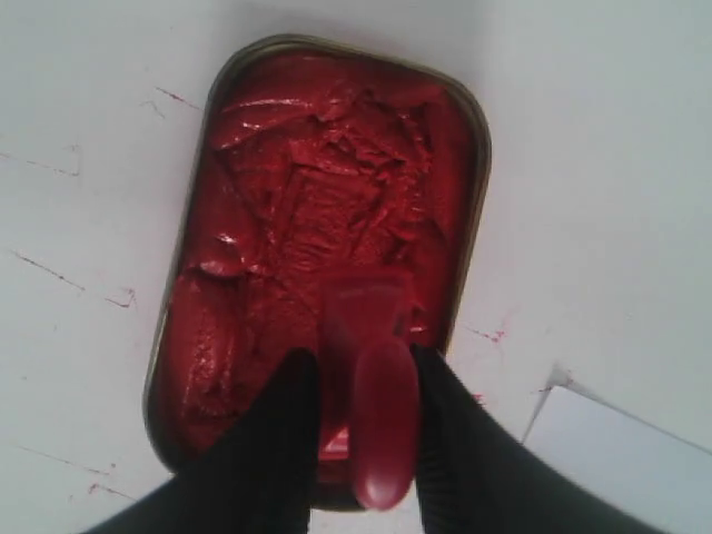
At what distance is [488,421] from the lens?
87 mm

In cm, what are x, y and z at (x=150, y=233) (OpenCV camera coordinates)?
(-6.6, -0.3, 17.8)

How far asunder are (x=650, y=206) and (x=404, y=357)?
135 mm

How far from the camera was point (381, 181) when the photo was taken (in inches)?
6.62

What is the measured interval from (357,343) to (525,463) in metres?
0.040

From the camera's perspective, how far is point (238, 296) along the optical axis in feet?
0.549

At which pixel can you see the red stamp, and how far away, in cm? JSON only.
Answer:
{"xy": [382, 428], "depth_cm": 9.2}

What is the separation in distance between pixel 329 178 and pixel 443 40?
6.3 centimetres

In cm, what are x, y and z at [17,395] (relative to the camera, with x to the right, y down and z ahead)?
(-10.9, 4.9, 17.8)

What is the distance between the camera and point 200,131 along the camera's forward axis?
6.93 inches

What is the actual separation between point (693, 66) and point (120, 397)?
8.80 inches

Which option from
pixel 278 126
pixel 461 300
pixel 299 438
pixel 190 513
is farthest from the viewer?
pixel 461 300

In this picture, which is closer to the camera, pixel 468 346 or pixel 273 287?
pixel 273 287

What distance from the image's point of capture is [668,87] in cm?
19.1

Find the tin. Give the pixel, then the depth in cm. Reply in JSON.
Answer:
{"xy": [323, 213], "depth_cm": 16.8}

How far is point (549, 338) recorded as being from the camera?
0.190m

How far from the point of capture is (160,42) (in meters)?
0.176

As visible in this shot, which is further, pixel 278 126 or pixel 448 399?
pixel 278 126

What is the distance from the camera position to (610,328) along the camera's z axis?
19.1cm
